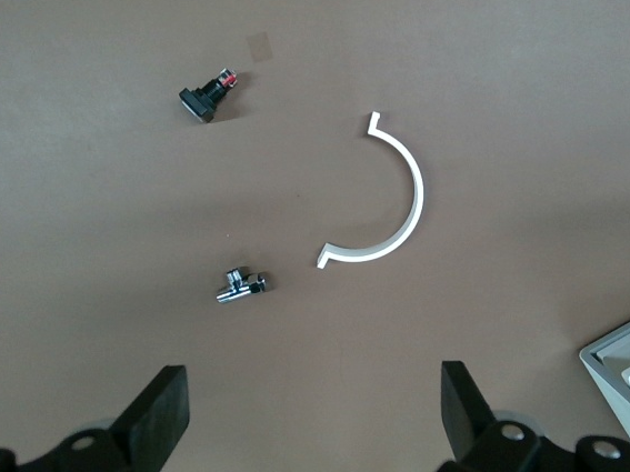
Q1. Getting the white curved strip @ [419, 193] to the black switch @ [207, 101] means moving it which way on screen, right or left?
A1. left

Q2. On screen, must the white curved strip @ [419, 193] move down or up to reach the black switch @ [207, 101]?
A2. up

